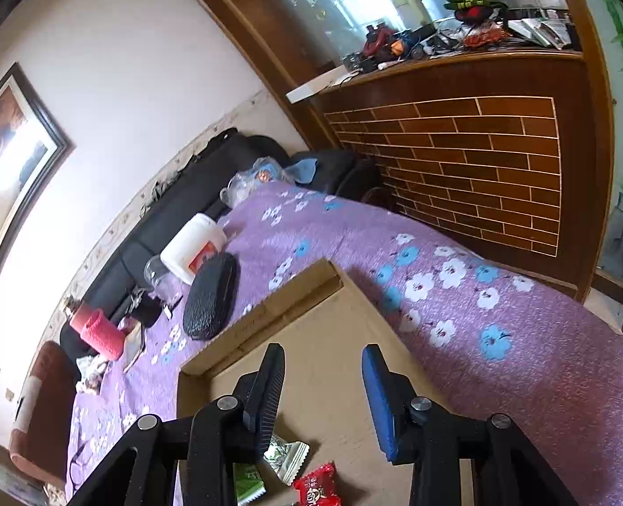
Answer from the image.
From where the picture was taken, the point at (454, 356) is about 0.16 m away.
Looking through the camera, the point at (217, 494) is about 0.04 m away.
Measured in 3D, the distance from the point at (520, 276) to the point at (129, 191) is 1.77 m.
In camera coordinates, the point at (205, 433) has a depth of 0.06 m.
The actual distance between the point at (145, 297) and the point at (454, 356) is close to 0.55 m.
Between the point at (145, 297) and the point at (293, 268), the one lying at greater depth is the point at (145, 297).
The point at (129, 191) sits 1.35 m from the camera.
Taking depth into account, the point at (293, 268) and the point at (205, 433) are 0.26 m apart.
